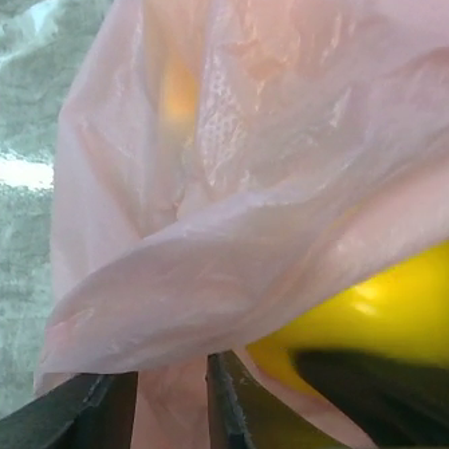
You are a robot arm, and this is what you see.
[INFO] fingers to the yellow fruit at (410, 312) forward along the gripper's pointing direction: 1.0 centimetres
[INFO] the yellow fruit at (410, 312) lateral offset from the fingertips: right: 6.9 centimetres
